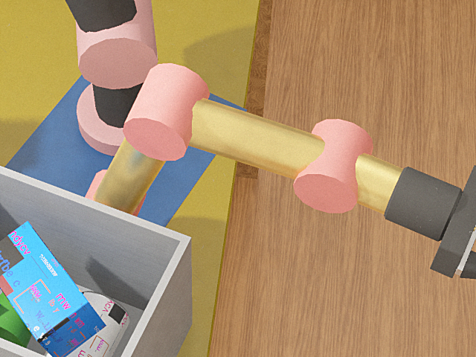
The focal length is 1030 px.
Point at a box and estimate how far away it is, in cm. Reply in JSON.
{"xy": [44, 294], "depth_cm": 114.9}
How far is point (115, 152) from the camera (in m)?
1.468
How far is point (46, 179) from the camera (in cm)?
145.6
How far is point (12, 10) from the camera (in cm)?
163.2
